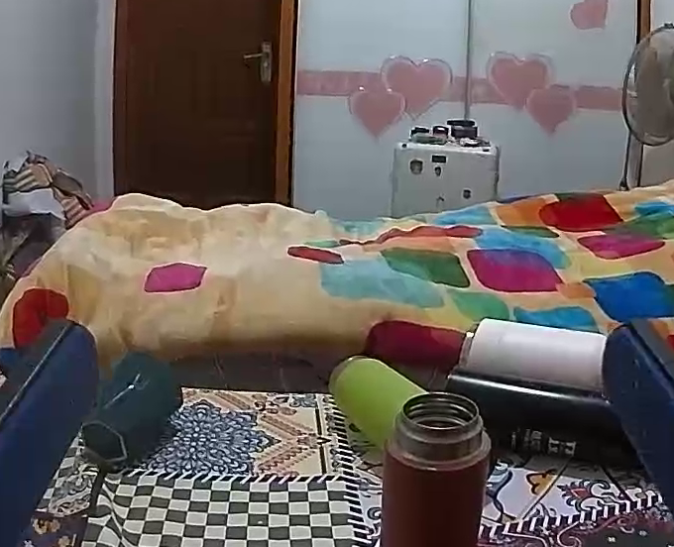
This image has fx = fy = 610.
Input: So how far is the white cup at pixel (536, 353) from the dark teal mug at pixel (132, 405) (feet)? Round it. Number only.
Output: 1
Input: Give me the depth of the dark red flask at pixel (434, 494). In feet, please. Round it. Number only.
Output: 1
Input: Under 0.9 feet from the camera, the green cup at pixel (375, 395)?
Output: no
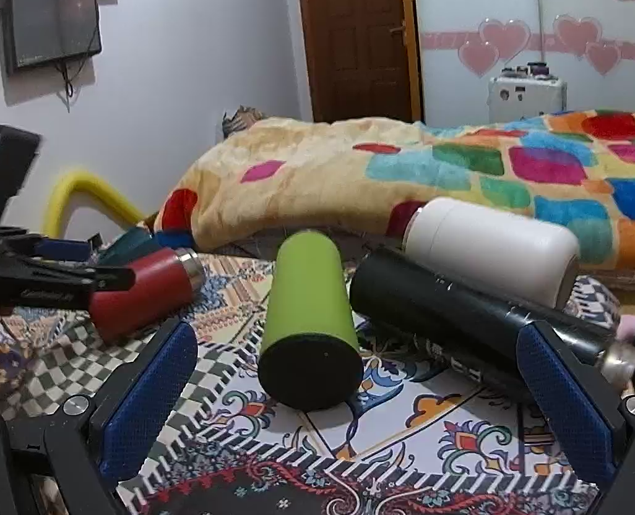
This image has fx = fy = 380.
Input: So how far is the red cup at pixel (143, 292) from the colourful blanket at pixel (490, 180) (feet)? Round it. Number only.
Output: 2
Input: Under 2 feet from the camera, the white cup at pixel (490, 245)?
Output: yes
